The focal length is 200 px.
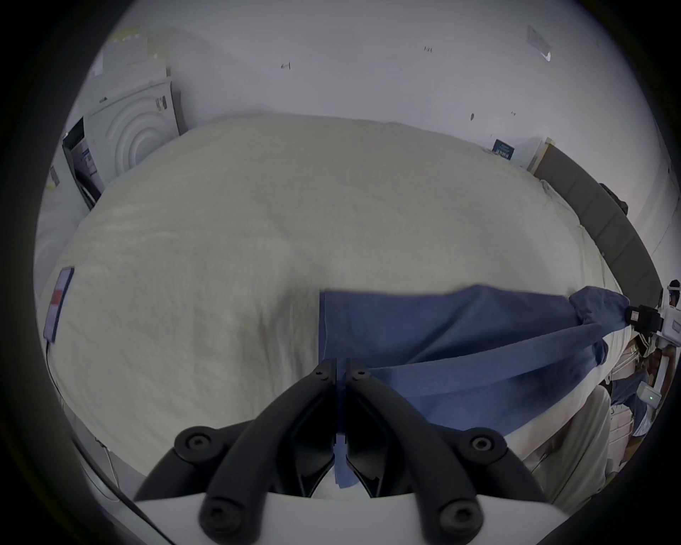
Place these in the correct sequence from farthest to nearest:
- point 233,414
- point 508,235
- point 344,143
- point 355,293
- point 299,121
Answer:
point 299,121 → point 344,143 → point 508,235 → point 355,293 → point 233,414

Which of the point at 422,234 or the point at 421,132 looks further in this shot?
the point at 421,132

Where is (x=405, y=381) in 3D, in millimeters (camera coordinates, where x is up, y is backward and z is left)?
(-73, -118, -43)

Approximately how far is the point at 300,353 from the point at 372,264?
0.125 meters

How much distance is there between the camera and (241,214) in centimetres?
25.4

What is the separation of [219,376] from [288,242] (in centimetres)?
16.3

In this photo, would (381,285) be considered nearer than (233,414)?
No

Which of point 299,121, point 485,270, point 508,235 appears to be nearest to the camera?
point 485,270

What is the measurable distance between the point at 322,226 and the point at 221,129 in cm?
69.3

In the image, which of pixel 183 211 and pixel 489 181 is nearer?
pixel 183 211

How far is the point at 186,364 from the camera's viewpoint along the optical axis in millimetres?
138

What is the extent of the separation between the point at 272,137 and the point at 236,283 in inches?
18.65

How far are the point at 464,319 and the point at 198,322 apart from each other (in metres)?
0.276

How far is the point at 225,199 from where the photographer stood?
27.2cm

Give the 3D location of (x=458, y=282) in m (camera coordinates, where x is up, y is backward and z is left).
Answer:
(-0.012, -0.229, -0.150)

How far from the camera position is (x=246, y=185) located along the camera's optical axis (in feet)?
0.975

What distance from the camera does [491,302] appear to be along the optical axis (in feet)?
0.666

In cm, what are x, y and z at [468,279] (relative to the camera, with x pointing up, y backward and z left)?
(-0.9, -23.4, -17.0)

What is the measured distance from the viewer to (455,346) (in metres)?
0.174

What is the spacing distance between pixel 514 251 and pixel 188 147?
2.927 ft

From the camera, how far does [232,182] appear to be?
30.1cm

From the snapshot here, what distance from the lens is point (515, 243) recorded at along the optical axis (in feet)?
1.005

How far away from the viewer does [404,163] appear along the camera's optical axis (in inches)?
16.53
